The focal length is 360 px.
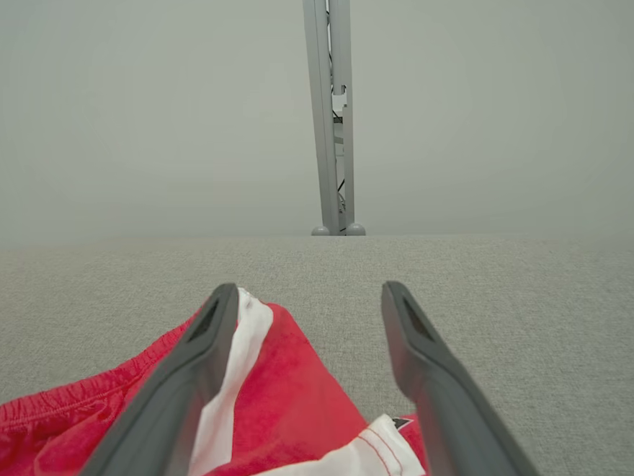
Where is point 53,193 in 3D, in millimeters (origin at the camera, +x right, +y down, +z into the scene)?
(-588, -99, 772)

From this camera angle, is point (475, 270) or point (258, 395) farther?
point (475, 270)

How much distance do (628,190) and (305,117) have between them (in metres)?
0.587

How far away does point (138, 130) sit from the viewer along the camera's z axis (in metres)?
0.686

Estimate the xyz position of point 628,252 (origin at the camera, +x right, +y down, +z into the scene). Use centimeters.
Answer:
(32.2, 1.5, 36.9)

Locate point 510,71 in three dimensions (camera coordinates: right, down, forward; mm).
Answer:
(303, -262, 578)

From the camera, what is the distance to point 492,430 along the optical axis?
6.2 cm

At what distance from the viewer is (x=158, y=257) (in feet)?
1.378

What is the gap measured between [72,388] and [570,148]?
75.4cm

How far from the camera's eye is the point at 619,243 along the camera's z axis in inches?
15.25

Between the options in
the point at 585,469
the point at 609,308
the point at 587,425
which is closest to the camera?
the point at 585,469

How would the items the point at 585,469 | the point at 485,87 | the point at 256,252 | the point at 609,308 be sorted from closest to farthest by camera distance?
the point at 585,469
the point at 609,308
the point at 256,252
the point at 485,87

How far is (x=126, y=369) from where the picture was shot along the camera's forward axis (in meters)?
0.230

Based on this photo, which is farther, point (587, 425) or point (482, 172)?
point (482, 172)

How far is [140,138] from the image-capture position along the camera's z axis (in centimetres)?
69.2

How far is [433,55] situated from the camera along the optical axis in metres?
0.583

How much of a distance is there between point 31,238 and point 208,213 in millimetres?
479

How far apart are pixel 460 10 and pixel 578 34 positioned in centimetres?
17.9

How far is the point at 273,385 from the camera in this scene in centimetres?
19.0

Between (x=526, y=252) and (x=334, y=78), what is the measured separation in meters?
0.420

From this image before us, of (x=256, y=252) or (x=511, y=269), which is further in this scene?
(x=256, y=252)

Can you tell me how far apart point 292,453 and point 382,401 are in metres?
0.087

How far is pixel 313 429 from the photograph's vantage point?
161 mm
